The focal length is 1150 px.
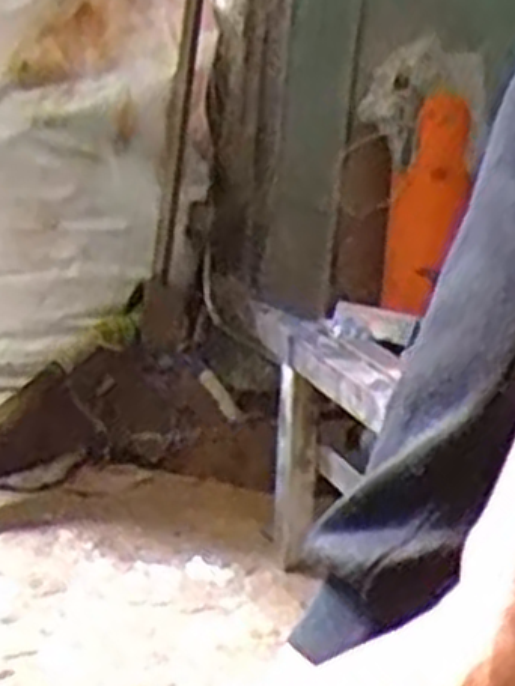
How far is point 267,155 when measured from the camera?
114.7 cm

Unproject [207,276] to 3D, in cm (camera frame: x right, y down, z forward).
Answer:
(-5.1, -6.7, 116.2)

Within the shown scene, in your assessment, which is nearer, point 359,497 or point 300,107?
point 359,497

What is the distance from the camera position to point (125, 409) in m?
1.109

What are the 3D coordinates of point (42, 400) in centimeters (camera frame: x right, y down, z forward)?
(-19.6, 5.3, 104.5)

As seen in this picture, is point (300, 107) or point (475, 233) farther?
point (300, 107)

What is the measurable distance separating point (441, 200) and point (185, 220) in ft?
0.848

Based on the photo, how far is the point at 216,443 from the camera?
117.4 cm

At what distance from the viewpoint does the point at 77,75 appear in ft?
3.573

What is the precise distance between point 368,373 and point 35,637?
0.308 meters

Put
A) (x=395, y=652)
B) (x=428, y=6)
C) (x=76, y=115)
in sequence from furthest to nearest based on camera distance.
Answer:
1. (x=428, y=6)
2. (x=76, y=115)
3. (x=395, y=652)

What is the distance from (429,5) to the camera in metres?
1.159

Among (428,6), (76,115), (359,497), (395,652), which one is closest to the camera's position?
(395,652)

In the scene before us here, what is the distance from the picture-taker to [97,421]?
1093 millimetres

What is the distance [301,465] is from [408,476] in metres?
0.406

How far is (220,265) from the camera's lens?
3.823ft

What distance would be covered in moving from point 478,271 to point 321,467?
0.423 meters

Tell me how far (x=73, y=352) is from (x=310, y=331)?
281mm

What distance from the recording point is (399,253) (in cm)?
116.5

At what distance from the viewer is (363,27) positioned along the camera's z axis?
1.139 metres

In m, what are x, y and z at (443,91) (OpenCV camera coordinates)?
(0.185, -0.251, 1.164)

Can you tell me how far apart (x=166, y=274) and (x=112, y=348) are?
0.314 ft
